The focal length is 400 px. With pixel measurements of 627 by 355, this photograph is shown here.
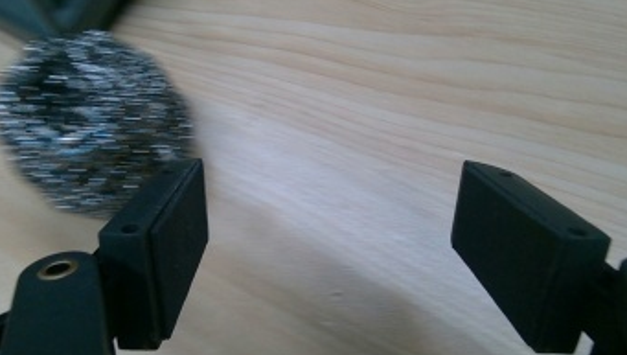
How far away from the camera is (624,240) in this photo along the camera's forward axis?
139 mm

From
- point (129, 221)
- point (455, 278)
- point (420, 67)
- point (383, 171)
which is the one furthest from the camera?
point (420, 67)

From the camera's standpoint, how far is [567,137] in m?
0.160

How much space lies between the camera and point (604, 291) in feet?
0.212

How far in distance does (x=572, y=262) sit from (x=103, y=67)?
0.137m

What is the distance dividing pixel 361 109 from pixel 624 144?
10.2 cm

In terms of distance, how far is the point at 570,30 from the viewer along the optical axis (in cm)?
19.0

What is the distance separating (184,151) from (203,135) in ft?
0.063

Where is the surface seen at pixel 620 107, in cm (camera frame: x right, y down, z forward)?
(12.5, -2.9, 16.7)

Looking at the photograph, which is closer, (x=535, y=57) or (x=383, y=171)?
(x=383, y=171)

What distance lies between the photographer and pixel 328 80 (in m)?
0.178

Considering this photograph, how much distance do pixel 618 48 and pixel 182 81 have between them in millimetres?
198

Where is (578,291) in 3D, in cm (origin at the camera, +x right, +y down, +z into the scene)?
(4.3, 1.9, 6.7)

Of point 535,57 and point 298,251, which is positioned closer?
point 298,251

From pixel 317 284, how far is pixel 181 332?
4.6 centimetres

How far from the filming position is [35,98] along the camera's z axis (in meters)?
0.123

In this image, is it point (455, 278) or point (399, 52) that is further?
point (399, 52)

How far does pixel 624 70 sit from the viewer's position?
0.177 meters

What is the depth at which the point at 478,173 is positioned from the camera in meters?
0.087

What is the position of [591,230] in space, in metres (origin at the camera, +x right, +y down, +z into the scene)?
(0.045, 0.009, 0.066)

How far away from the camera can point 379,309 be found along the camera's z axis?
5.08 inches

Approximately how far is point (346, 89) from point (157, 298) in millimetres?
130

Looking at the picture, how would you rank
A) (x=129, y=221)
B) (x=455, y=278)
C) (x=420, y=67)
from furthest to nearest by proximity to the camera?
(x=420, y=67), (x=455, y=278), (x=129, y=221)
